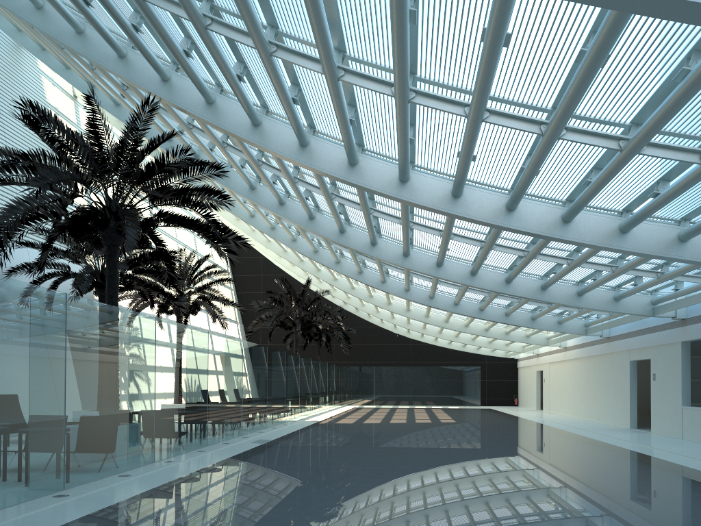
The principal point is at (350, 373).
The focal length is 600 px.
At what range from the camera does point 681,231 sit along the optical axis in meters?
9.90

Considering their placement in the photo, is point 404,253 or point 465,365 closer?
point 404,253

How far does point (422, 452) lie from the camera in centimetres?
1307

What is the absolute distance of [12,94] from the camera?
1957 centimetres

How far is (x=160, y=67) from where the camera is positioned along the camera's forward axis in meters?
10.5

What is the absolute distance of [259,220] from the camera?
23160 mm

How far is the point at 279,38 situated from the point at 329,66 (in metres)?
1.18

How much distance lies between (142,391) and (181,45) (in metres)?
5.61

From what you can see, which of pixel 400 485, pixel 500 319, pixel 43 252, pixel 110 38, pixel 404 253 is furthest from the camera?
pixel 500 319

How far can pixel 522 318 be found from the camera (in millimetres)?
22100

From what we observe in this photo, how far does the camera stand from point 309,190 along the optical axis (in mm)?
13835

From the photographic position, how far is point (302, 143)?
34.5 ft

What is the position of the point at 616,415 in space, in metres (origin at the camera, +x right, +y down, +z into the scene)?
(9.39, 1.46, 21.08)

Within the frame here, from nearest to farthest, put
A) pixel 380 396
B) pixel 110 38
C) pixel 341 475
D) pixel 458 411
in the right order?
pixel 341 475 < pixel 110 38 < pixel 458 411 < pixel 380 396

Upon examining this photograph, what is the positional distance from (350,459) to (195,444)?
140 inches

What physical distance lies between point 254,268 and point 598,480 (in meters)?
36.0

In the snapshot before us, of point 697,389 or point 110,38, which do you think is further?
point 697,389

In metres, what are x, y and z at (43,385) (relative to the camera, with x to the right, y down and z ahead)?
(-3.88, 0.15, 7.54)

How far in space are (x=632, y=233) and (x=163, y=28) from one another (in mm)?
8002

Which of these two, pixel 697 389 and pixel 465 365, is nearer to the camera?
pixel 697 389

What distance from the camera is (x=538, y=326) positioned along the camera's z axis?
22.0m

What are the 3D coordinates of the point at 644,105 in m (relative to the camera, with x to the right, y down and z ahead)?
(3.33, -3.05, 6.76)

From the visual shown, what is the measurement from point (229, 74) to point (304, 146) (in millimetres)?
1994
